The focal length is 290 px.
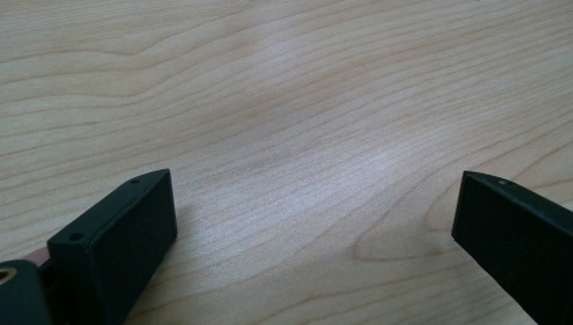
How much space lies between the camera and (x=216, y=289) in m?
0.091

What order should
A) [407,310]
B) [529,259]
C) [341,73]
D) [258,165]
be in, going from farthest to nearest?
1. [341,73]
2. [258,165]
3. [407,310]
4. [529,259]

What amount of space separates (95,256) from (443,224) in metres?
0.105

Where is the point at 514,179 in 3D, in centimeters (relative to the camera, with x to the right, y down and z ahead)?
(8.9, 0.7, 11.4)

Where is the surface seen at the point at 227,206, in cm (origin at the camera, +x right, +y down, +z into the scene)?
(-2.1, 1.5, 10.3)

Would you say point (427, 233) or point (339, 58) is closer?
point (427, 233)

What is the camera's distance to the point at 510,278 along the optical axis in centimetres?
6.9

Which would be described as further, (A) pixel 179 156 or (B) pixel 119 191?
(A) pixel 179 156

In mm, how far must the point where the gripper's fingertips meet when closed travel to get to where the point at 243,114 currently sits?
39

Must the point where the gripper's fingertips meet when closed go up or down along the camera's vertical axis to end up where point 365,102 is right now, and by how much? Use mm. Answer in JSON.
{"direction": "up", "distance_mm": 34}

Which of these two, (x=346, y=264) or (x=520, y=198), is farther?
(x=346, y=264)

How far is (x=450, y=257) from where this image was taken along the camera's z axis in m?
0.098

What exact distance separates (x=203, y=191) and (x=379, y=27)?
0.121 metres

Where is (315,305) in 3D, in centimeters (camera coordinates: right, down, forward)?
(0.9, 4.4, 9.0)

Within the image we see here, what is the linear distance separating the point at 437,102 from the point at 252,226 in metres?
0.098

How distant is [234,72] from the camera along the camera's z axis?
0.132 meters

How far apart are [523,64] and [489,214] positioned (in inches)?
4.57

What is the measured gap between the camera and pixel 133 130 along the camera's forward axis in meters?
0.115

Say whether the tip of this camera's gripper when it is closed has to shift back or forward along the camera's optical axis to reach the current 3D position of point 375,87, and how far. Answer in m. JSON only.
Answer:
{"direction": "forward", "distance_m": 0.019}

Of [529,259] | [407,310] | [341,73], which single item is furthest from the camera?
[341,73]

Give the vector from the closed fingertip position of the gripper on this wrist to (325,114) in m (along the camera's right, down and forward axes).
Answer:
(0.007, -0.028, 0.010)

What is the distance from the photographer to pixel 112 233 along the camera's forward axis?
0.202 ft

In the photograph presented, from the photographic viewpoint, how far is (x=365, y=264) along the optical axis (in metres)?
0.096

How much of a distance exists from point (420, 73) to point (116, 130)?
5.33 inches

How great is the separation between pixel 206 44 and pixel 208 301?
0.366 ft

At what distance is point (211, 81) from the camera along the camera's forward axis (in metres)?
0.128

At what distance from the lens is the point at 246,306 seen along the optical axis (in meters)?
0.089
